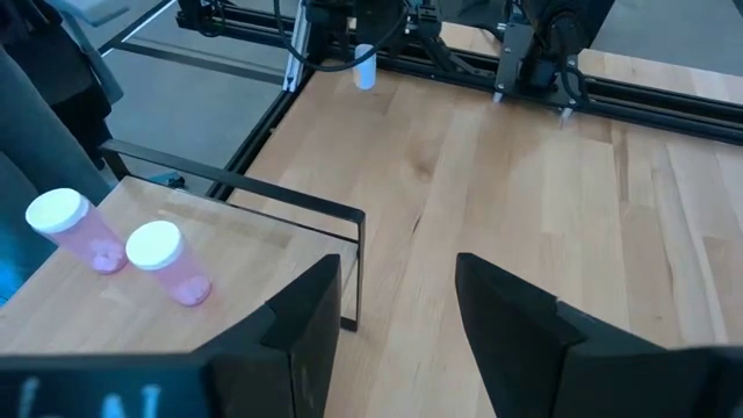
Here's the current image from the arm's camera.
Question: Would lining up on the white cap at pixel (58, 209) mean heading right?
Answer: no

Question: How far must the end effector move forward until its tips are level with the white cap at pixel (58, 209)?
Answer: 9.6 centimeters

